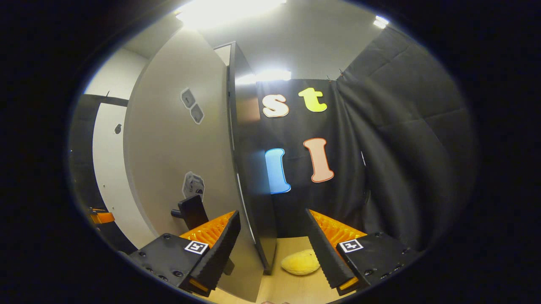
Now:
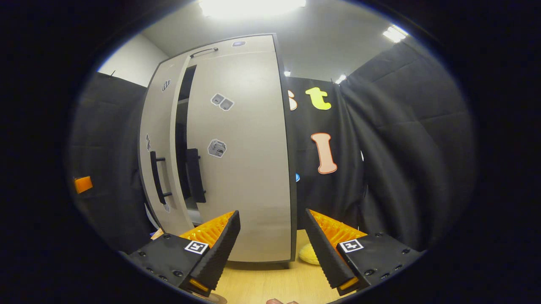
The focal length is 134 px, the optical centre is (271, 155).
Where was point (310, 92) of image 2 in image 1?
[303, 93]
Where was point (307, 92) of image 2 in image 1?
[300, 94]
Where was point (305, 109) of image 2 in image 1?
[298, 113]
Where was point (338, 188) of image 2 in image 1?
[337, 196]
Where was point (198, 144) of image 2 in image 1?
hidden
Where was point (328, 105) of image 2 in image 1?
[323, 106]
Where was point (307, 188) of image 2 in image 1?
[300, 198]
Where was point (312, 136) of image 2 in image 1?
[304, 142]
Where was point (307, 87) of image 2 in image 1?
[301, 89]
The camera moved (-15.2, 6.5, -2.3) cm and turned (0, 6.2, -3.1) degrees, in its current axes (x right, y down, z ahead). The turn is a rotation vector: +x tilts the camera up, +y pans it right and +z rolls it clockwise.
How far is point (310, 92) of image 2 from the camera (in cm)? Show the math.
Same point in image 1: (303, 93)
Lens distortion: too large to triangulate
Estimated depth: about 102.0 cm
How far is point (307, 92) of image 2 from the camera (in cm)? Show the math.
Same point in image 1: (300, 94)
Lens distortion: too large to triangulate
Estimated depth: about 101.5 cm
